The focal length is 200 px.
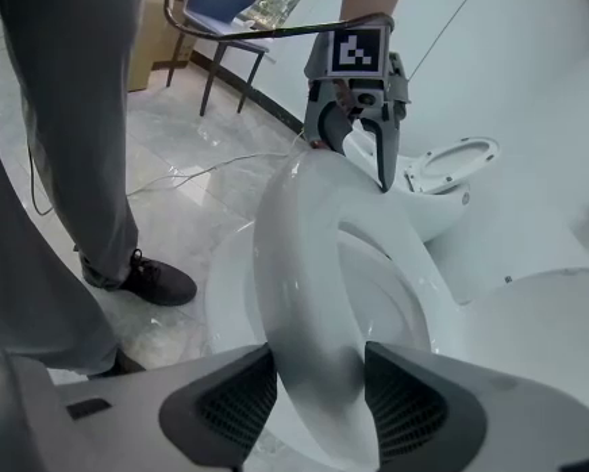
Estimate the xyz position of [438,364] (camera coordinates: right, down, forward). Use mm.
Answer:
(60, 55, 64)

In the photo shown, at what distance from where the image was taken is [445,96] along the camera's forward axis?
1.002m

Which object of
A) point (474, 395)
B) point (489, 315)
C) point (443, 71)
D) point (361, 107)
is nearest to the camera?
point (474, 395)

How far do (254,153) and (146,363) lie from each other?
39.75 inches

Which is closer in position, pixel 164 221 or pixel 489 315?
pixel 489 315

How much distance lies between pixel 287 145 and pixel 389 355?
1.404m

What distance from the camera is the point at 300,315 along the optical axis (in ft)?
0.321

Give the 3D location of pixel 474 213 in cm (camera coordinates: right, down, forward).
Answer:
(96.2, -13.6, 84.7)

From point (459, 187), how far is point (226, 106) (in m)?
1.395

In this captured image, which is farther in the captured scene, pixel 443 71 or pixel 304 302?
pixel 443 71

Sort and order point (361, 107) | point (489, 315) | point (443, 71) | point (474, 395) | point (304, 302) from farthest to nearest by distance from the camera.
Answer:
point (443, 71) → point (489, 315) → point (361, 107) → point (304, 302) → point (474, 395)

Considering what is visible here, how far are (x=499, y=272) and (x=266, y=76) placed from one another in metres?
1.860

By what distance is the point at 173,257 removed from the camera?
0.564 meters

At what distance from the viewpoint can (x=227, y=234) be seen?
70.6cm

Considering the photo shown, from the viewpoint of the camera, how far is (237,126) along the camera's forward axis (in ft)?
3.716

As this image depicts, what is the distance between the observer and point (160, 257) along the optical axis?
0.542 metres

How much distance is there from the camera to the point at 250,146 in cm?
108.2

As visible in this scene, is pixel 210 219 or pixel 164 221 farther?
pixel 210 219

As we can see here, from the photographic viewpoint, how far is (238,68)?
1318 millimetres

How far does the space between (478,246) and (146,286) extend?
124.6cm

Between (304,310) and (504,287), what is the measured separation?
522 millimetres

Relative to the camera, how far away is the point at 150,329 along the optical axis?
432 mm

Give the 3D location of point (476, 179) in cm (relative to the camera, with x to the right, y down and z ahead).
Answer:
(111.5, -37.3, 95.6)
